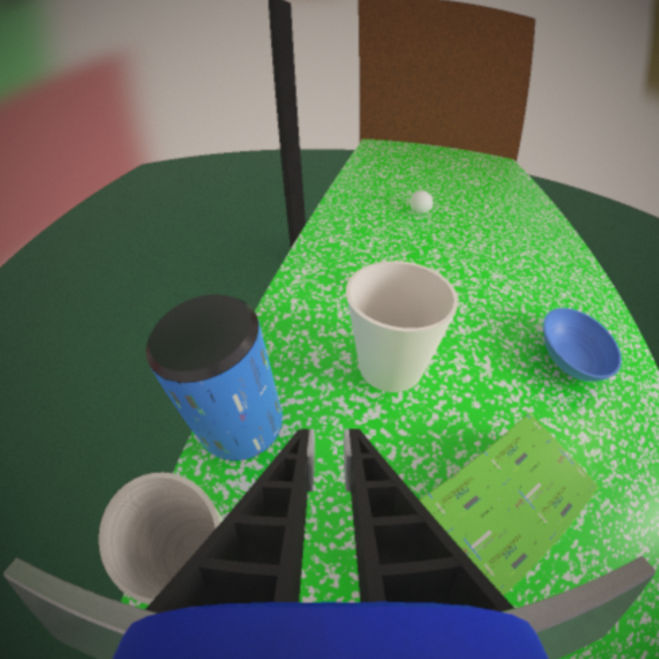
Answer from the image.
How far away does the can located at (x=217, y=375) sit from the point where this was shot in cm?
17.2 centimetres
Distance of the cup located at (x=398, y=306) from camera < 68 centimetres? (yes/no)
yes
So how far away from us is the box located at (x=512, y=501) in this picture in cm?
17.3 centimetres
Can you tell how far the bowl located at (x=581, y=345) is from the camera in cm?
31.0 centimetres
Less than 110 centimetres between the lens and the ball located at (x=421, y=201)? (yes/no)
yes
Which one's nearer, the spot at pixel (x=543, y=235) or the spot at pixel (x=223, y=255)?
the spot at pixel (x=543, y=235)
